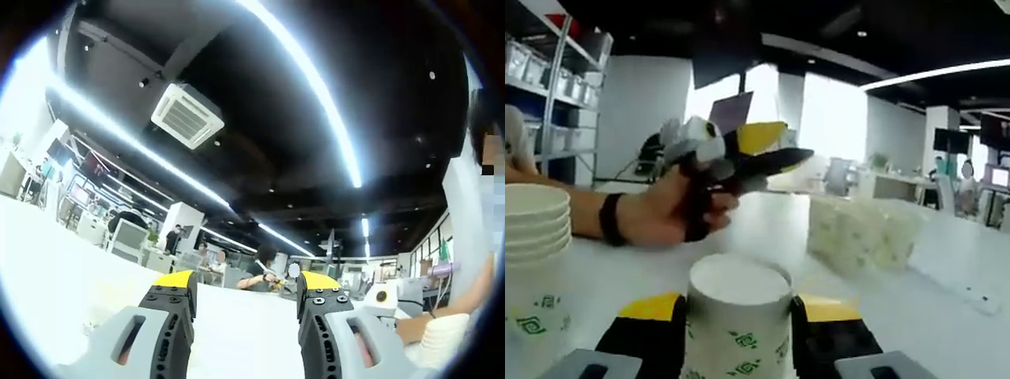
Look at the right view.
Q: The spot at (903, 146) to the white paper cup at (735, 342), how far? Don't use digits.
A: six hundred eighty centimetres
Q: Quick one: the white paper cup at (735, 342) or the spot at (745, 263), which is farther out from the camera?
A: the spot at (745, 263)
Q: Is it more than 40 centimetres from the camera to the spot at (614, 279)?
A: no
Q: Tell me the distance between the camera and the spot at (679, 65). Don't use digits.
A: four hundred thirty-three centimetres
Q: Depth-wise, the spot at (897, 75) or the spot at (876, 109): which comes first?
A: the spot at (897, 75)
